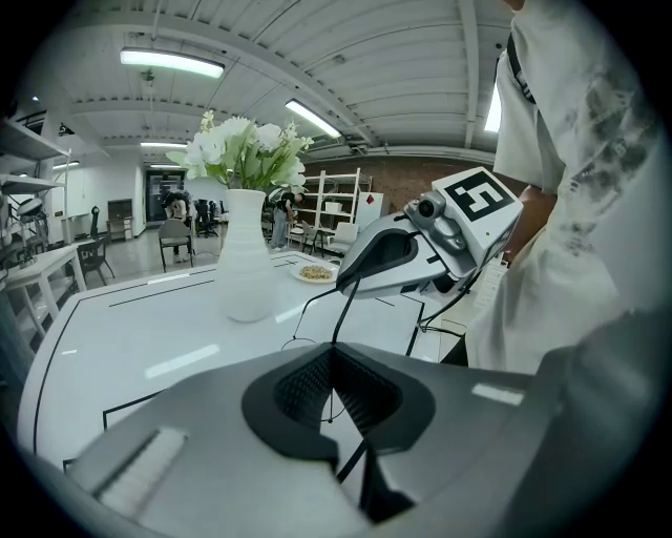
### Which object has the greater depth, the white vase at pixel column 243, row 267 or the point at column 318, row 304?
the point at column 318, row 304

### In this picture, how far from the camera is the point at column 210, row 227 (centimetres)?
397.1 centimetres

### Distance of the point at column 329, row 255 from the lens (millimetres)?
3673 millimetres

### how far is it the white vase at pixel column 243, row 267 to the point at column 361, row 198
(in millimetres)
3363 millimetres

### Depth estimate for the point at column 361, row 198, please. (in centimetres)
314.5 centimetres

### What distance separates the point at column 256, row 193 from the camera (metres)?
0.194 metres

